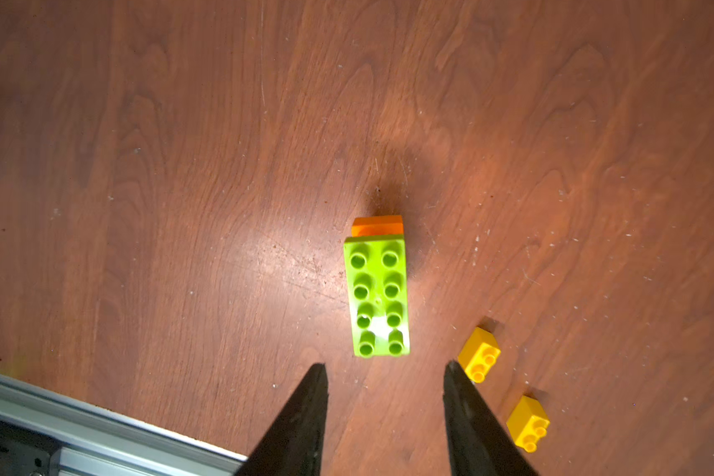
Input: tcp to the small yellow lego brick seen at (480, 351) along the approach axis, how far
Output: About 88 mm
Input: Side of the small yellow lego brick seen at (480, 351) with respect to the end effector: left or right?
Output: Right
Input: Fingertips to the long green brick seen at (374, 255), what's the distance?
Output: About 62 mm
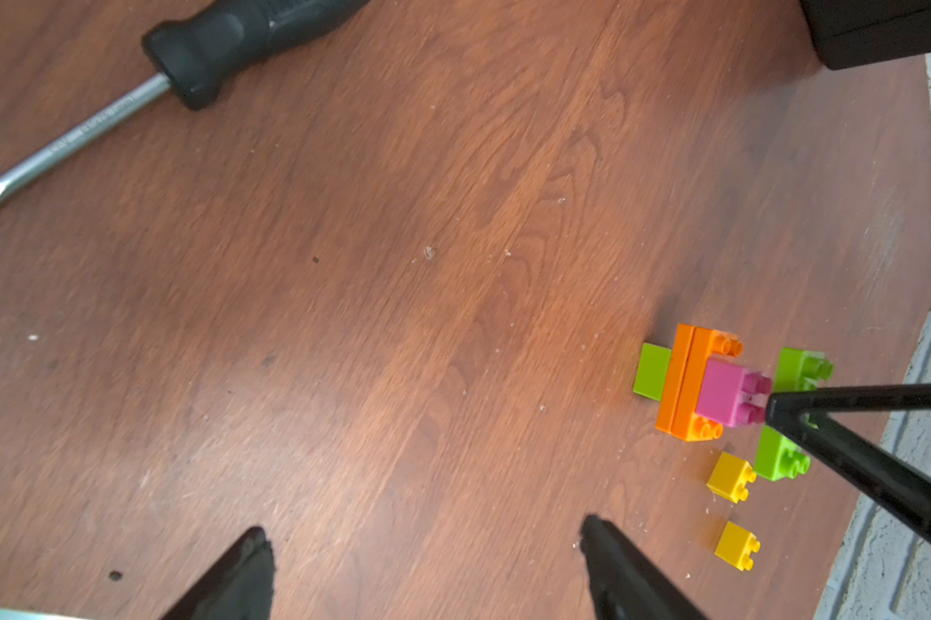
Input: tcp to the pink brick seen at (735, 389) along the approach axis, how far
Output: About 122 mm
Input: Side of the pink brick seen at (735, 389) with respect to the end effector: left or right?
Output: Right
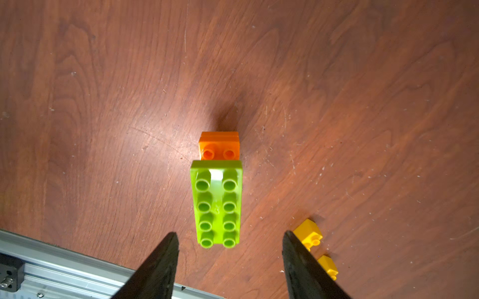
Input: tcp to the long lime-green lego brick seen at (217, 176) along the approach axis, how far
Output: About 18 mm
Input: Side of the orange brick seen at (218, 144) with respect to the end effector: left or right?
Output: Left
